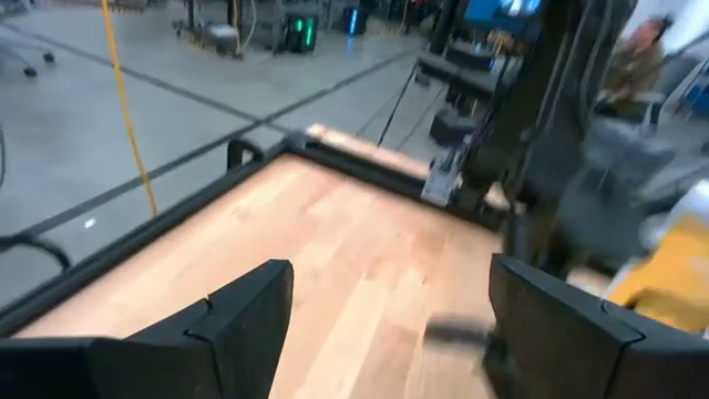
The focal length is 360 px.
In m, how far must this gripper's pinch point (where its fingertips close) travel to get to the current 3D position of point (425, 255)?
0.446

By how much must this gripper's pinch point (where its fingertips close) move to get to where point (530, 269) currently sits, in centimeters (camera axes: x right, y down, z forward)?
(3.4, -0.2, -1.8)

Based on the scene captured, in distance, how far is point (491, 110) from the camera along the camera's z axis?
570 millimetres

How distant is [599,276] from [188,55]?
4203 millimetres

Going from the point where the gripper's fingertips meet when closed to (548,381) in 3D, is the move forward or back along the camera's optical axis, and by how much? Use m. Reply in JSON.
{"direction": "back", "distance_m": 0.031}

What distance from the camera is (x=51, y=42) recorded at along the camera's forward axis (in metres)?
3.266

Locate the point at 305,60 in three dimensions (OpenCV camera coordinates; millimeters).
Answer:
(-652, -1780, 4469)

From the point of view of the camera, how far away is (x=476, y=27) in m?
1.006

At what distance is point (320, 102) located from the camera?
341.7cm

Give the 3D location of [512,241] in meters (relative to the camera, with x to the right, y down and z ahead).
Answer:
(0.144, 0.035, 0.332)

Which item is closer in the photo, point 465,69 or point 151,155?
point 465,69

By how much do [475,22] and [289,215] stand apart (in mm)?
815

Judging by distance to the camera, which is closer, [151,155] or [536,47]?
[536,47]

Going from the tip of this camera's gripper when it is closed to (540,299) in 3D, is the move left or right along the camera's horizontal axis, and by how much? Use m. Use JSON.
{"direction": "right", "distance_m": 0.031}

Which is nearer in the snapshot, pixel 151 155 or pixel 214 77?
pixel 151 155

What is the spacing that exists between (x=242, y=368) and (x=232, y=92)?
11.346 feet

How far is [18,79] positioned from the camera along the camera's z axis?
100.44 inches

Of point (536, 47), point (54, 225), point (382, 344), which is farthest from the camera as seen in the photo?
point (54, 225)

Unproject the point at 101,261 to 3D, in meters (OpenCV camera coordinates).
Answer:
(-0.282, 0.064, 0.391)

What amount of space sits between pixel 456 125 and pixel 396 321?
279.4 cm

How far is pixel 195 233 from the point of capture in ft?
1.568

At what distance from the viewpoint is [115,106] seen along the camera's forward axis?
253.7 cm

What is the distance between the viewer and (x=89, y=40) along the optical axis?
347.7 cm

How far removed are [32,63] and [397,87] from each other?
11.175 ft

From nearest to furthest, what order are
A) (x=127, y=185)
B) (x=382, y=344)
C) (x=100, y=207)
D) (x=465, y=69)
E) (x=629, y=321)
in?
(x=629, y=321), (x=382, y=344), (x=465, y=69), (x=100, y=207), (x=127, y=185)

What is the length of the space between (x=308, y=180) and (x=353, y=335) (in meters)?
0.321

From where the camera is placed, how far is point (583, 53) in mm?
340
